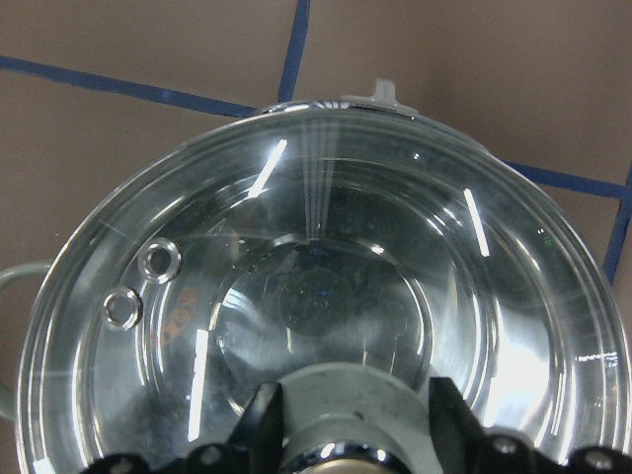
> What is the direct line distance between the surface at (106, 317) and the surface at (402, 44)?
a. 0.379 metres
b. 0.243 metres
b
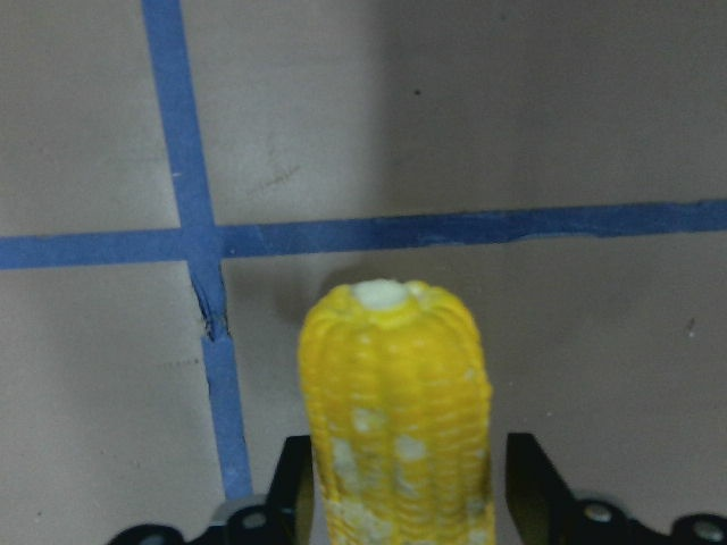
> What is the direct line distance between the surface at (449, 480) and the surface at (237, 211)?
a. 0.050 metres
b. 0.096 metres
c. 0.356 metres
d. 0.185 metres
b
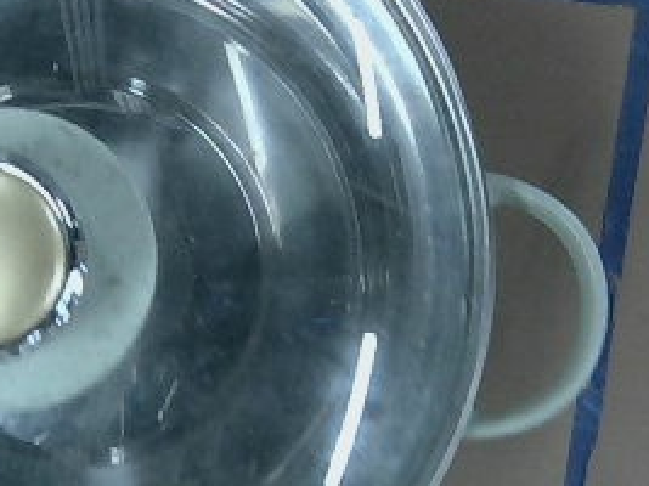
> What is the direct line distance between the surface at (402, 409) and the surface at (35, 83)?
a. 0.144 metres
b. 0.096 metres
a
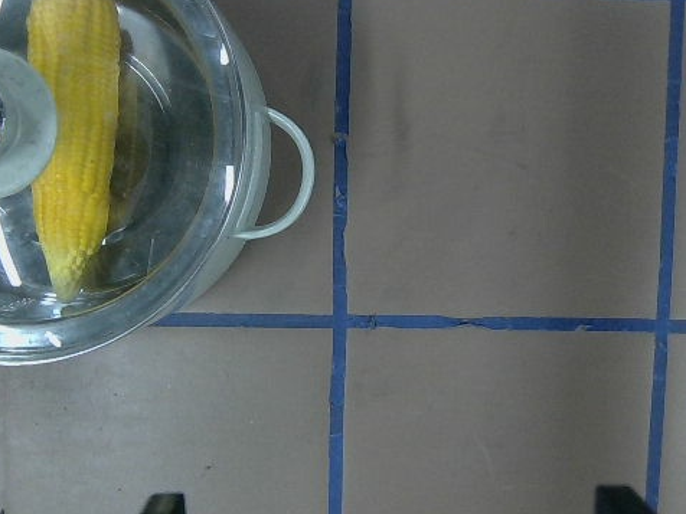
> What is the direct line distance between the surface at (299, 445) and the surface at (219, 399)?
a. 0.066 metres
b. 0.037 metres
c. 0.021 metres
a
